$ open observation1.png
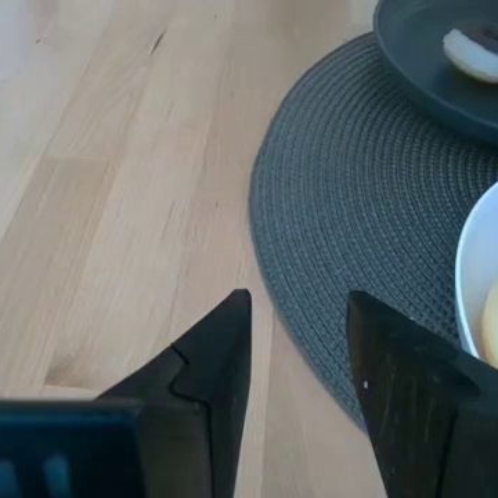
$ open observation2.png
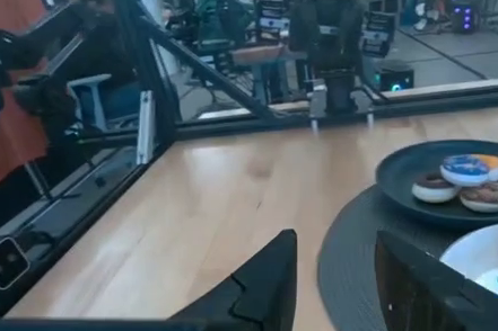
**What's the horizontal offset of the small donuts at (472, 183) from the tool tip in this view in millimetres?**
164 mm right

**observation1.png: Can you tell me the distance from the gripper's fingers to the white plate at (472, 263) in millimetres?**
approximately 132 mm

